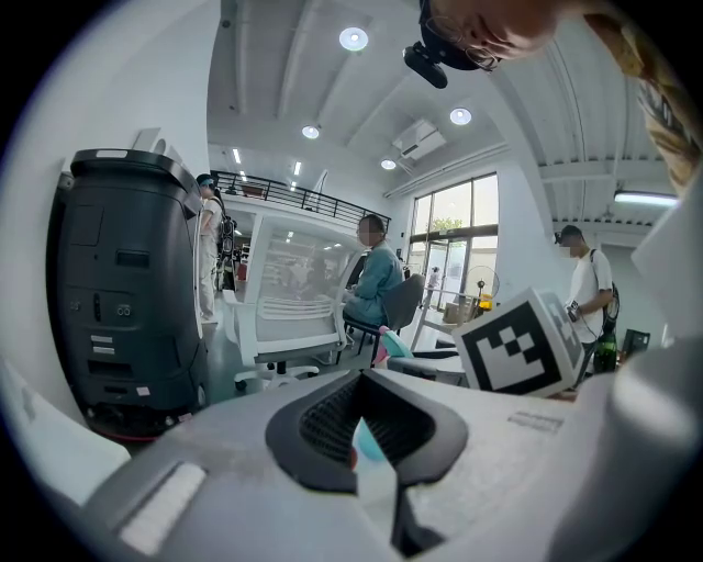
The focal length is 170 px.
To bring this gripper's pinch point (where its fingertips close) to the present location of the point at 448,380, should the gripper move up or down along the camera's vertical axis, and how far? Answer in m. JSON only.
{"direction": "down", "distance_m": 0.036}

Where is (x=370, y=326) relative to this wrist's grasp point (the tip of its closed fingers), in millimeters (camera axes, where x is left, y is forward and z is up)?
(-93, 916, -217)

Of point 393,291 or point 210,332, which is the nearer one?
point 393,291

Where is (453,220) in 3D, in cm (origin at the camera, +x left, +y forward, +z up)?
(-284.1, 421.9, 185.2)

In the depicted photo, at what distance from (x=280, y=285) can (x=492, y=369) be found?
61.6cm

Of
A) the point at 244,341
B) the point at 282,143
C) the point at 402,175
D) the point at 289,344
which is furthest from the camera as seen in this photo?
the point at 402,175

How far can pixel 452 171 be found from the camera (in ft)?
12.243

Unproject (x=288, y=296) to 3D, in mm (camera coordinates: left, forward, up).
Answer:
(258, 616, -51)

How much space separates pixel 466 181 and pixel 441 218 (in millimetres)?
1332

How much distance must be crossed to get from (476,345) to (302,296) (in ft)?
2.078

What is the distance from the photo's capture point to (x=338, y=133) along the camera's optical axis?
4.053 meters

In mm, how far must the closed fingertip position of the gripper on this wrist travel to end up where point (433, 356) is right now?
137

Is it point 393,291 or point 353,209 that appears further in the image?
point 353,209

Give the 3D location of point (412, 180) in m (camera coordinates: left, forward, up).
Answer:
(-1.826, 4.608, 3.287)

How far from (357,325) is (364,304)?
166 mm

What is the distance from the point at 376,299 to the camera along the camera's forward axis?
40.03 inches

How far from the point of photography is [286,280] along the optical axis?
583mm

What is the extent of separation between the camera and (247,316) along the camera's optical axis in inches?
20.23

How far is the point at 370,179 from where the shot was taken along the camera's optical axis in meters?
5.454

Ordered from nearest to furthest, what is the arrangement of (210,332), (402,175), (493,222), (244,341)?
(244,341) → (210,332) → (493,222) → (402,175)

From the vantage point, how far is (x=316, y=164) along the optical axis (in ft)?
15.125

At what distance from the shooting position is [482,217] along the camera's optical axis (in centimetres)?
345.7

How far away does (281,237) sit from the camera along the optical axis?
495 mm

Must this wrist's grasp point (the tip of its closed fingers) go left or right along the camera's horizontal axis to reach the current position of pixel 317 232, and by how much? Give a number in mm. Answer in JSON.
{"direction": "left", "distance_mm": 133}

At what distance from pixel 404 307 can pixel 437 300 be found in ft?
13.335

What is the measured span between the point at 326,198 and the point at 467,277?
15.966ft

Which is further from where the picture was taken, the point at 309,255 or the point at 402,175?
the point at 402,175
